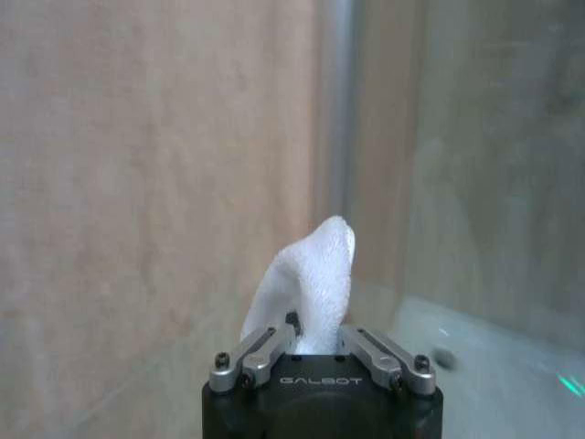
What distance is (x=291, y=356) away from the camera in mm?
138

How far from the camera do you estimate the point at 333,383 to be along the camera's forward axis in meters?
0.12

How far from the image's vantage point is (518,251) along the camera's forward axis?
0.91 m

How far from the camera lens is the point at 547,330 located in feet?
2.98

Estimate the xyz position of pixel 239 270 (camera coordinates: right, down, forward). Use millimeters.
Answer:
(-51, 30, 264)

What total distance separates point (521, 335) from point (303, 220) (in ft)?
3.14

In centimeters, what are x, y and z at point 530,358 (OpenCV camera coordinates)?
(72.3, 30.9, 91.7)

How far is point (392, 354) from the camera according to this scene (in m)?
0.13

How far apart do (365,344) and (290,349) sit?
0.04 metres

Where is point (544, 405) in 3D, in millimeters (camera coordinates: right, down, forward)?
(659, 362, 792)

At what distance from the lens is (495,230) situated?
918mm

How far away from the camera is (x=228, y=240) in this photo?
25.7cm

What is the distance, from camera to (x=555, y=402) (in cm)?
80.1

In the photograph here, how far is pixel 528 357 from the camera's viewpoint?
91.9 centimetres

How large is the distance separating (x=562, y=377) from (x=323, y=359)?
3.597ft
